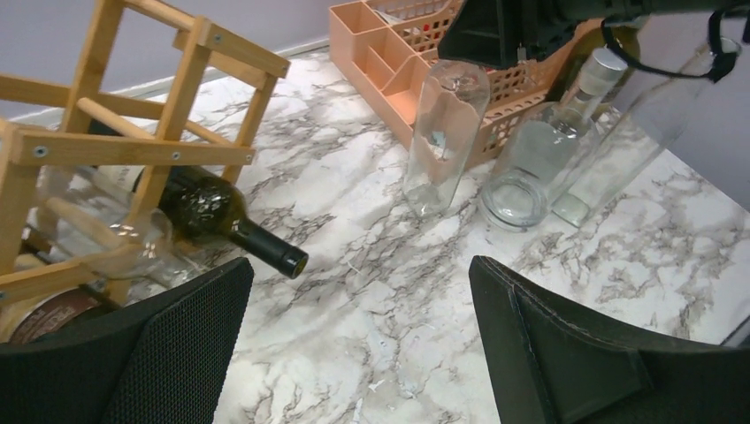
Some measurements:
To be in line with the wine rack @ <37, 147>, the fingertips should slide 19.7 cm to the left.
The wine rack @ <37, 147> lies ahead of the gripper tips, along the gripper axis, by 9.8 cm.
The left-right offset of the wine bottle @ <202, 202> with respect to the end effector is 16.0 cm to the left.
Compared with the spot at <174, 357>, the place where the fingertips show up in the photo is higher.
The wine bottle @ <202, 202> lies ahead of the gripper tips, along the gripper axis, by 16.5 cm.
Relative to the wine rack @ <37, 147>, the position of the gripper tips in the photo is lower.
